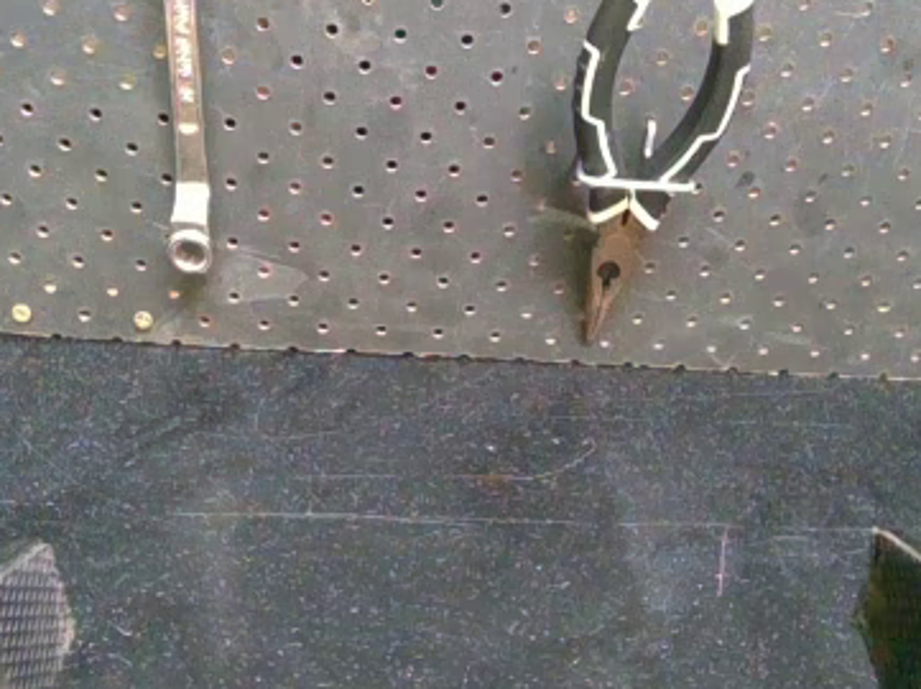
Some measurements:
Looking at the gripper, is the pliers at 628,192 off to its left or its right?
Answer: right
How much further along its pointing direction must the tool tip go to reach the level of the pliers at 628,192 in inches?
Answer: 9.0
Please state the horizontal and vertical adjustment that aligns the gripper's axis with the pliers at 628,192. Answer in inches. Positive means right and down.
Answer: (2.2, 1.4)
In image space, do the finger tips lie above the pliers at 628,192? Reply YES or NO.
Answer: NO
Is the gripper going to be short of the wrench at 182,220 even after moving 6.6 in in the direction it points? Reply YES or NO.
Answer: YES
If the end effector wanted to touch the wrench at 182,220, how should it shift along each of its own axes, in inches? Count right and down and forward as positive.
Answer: (-4.8, 2.1, 9.1)
